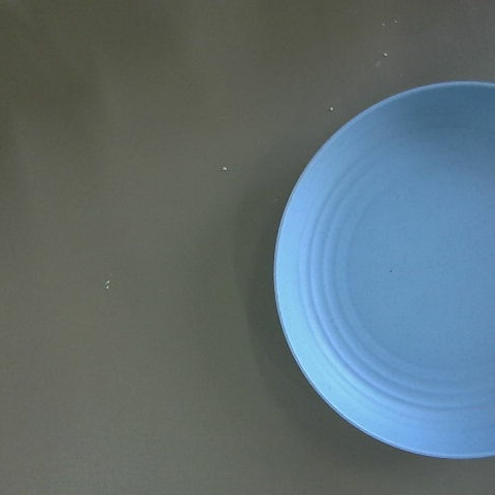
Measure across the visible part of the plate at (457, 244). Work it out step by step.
Physical size: about 22.6 cm
Edge pixels: (455, 83), (455, 457)
Size in the image = 457 - 83 = 374 px
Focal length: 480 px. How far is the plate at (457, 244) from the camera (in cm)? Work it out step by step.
Distance from the camera = focal length * physical size / size in the image = 480 * 22.6 / 374 = 29.0 cm
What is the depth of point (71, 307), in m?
0.312
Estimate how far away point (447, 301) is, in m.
0.309
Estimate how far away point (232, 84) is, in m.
0.307
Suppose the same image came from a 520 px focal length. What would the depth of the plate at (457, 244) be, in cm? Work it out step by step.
Distance from the camera = focal length * physical size / size in the image = 520 * 22.6 / 374 = 31.4 cm
